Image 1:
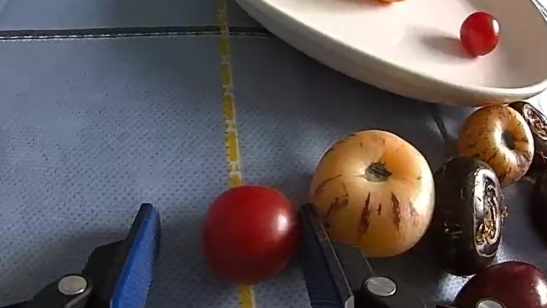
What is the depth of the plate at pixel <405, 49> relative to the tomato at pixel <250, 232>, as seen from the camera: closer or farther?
Farther.

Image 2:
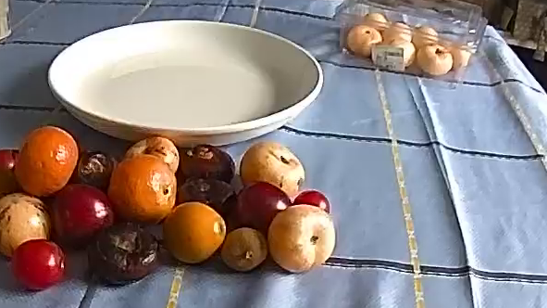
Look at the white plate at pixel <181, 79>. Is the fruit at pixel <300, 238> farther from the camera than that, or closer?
Closer.

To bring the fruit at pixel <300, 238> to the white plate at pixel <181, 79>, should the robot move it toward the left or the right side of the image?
Left.

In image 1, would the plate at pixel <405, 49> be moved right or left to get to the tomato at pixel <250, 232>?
Left.

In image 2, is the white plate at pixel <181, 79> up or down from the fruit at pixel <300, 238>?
Up.

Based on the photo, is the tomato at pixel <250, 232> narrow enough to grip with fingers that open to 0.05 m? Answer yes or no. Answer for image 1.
Yes.

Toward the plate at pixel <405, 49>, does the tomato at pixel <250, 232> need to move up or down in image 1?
Up.

